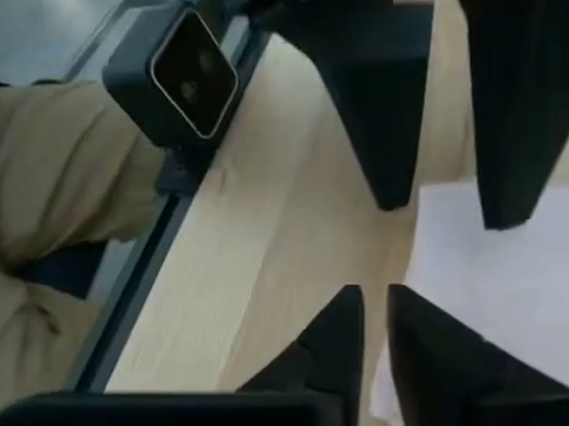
| pixel (403,80) range from camera (cm) | 15.6 |
| range to pixel (218,348) (cm) | 15.6 |
| distance camera to pixel (41,162) (cm) | 60.5 |
